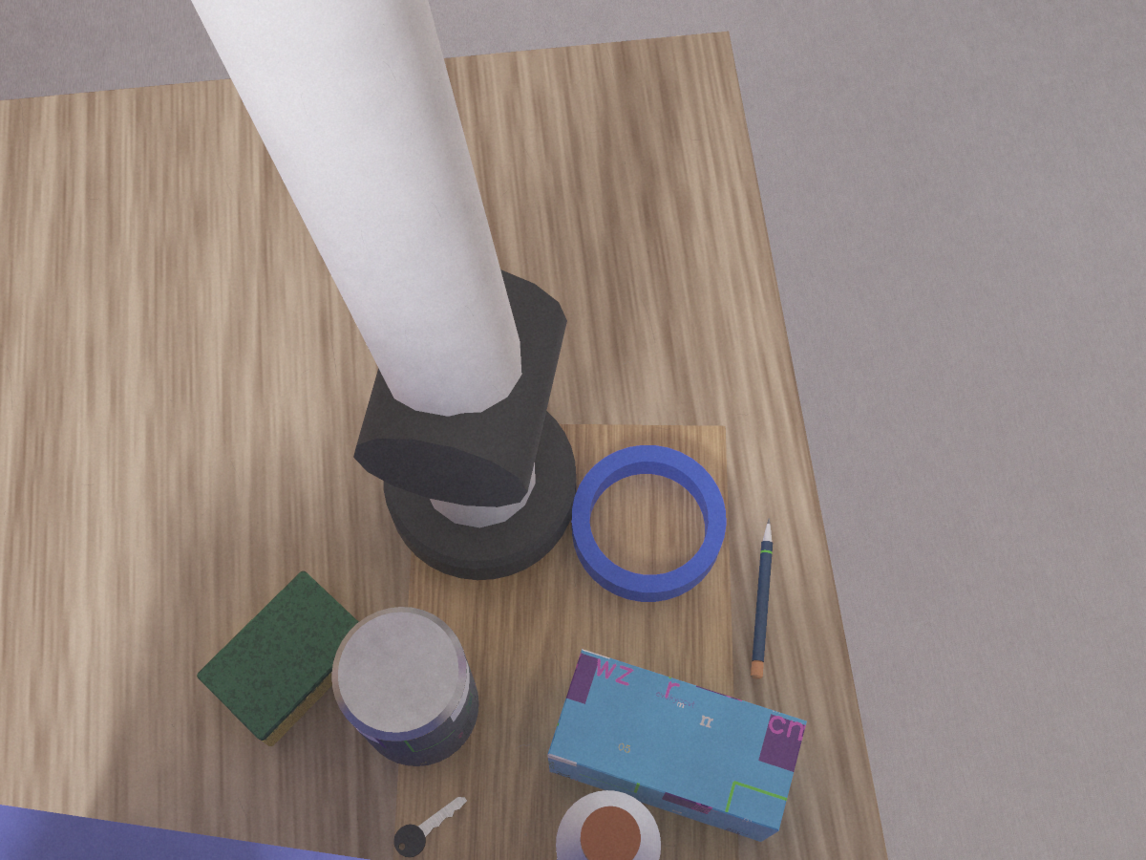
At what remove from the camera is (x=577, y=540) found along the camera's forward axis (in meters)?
0.85

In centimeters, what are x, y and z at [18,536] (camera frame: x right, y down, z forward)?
(-36.3, 7.0, 87.4)

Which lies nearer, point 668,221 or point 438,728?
point 438,728

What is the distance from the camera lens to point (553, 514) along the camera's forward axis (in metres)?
0.84

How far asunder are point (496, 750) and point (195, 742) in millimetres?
186

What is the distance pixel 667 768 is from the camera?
74.4cm

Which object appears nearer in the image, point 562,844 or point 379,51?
point 379,51

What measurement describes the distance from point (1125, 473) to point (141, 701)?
1304mm

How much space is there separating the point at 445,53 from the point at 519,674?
4.287 ft

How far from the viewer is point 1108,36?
1.95 metres

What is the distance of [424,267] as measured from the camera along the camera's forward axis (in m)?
0.54

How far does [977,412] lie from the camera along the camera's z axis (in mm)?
1728

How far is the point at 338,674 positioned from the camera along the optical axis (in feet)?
2.39

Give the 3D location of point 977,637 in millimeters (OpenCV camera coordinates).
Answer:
(490, 252, 1619)

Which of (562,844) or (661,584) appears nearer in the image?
(562,844)

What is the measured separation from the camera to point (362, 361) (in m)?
0.92

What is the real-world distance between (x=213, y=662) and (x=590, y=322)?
33.8cm
